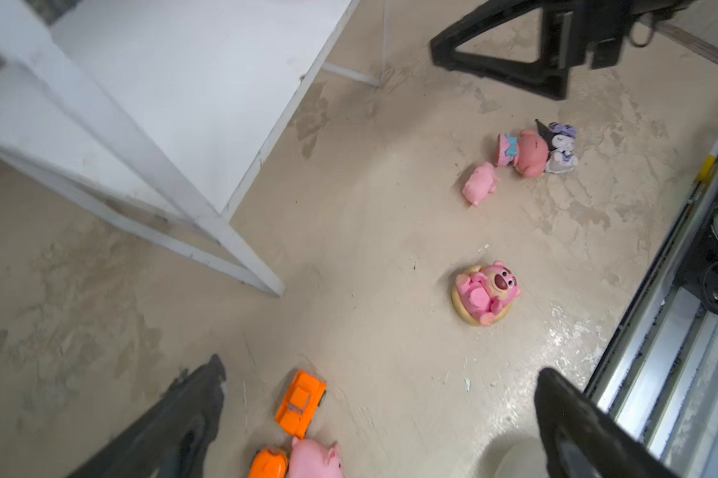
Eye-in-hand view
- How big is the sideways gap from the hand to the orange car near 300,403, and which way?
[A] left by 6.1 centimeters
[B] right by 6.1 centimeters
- [A]
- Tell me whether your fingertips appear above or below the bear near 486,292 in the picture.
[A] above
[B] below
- [B]
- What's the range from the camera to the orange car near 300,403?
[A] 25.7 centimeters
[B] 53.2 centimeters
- [A]
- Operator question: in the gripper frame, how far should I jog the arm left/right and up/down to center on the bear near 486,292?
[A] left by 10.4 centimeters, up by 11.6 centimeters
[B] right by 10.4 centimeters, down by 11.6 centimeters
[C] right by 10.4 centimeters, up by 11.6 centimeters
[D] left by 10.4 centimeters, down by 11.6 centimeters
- [B]
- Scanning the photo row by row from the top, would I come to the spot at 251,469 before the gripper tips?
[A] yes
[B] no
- [B]
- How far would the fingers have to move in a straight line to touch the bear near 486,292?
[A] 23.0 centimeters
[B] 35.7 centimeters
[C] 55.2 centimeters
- [A]
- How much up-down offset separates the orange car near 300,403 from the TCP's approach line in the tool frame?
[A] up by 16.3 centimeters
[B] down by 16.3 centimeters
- [B]
